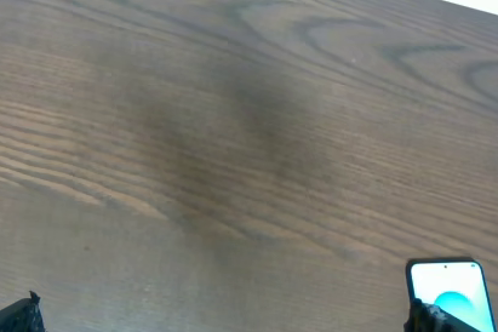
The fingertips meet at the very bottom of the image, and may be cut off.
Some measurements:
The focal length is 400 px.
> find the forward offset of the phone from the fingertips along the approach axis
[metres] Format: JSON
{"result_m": 0.224}
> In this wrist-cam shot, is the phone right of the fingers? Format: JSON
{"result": true}
